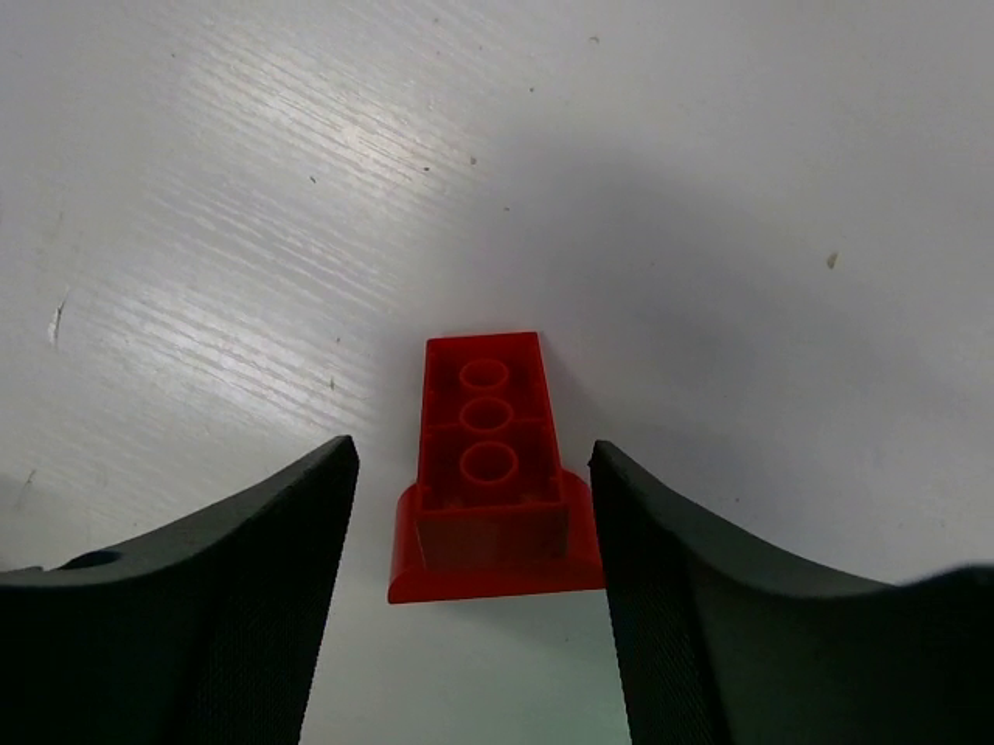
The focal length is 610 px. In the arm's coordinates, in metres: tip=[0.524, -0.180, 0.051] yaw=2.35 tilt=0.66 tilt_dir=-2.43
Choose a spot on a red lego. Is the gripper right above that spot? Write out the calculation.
Red lego: pixel (494, 520)
Going straight down, the gripper lands at: (470, 448)
Gap right in the image ≈ 0.004 m
Gap up in the image ≈ -0.006 m
Image right, in the arm's axes = (cos(yaw), sin(yaw)) = (cos(2.35), sin(2.35)) = (-0.703, 0.711)
Image up, in the arm's axes = (-sin(yaw), cos(yaw)) = (-0.711, -0.703)
Move = gap right × image right + gap up × image up = 0.004 × (-0.703, 0.711) + (-0.006) × (-0.711, -0.703) = (0.001, 0.007) m
Target = tip + move = (0.524, -0.180) + (0.001, 0.007) = (0.525, -0.173) m
Distance to move = √(0.001² + 0.007²) = 0.007 m
Lined up (within 0.02 m)? 0.007 < 0.02, so yes
